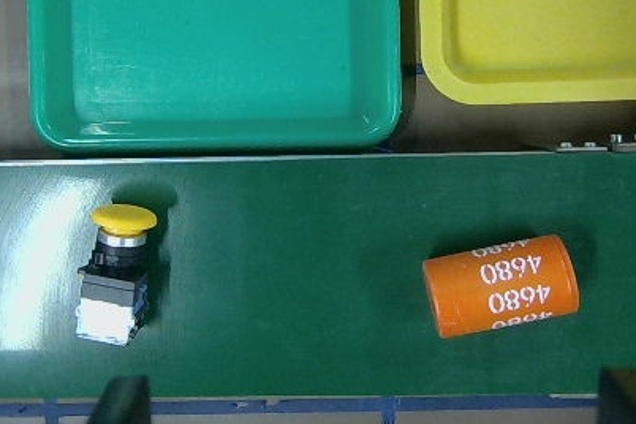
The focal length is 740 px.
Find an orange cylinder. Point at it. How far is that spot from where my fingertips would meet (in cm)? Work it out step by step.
Where the fingertips would meet: at (368, 388), depth ≈ 16.0 cm
Orange cylinder: at (513, 282), depth ≈ 43.3 cm
Ahead = object depth − fingertip depth = 43.3 − 16.0 = 27.3 cm
Right of the fingertips ≈ 10.5 cm
Down from the fingertips ≈ 3.6 cm
Total distance = √(ahead² + right² + down²) = √(27.3² + 10.5² + 3.6²) = 29.5 cm
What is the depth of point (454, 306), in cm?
43.1
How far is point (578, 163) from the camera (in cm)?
45.0
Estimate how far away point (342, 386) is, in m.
0.46
